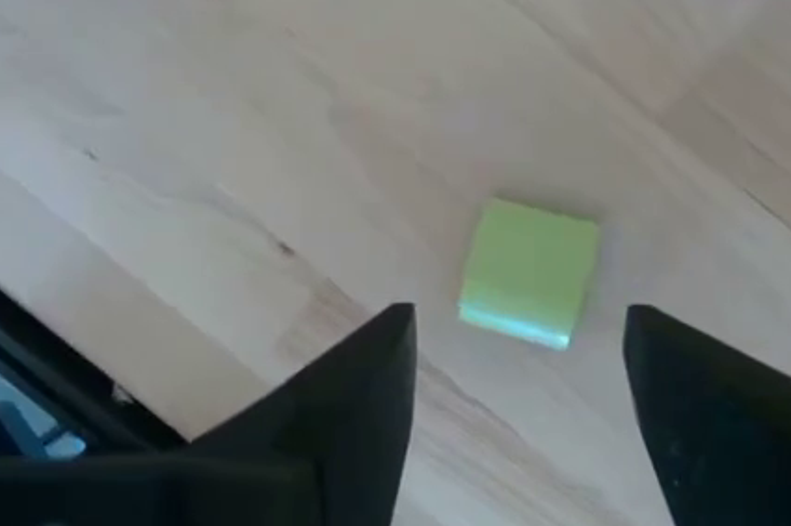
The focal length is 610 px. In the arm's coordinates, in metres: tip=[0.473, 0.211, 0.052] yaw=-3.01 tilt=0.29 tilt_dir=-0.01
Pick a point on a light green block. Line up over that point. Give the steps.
Light green block: at (535, 249)
Spot straight below the gripper: (572, 241)
Gap right in the image ≈ -0.010 m
Gap up in the image ≈ -0.004 m
Image right, in the arm's axes = (cos(yaw), sin(yaw)) = (cos(-3.01), sin(-3.01)) = (-0.991, -0.131)
Image up, in the arm's axes = (-sin(yaw), cos(yaw)) = (0.131, -0.991)
Move = gap right * image right + gap up * image up = -0.010 * (-0.991, -0.131) + (-0.004) * (0.131, -0.991) = (0.009, 0.005) m
Goal = tip + move = (0.473, 0.211) + (0.009, 0.005) = (0.482, 0.216) m
Distance to move = sqrt(0.009^2 + 0.005^2) = 0.010 m
Lined up before moving (within 0.02 m)? 0.010 < 0.02, so yes
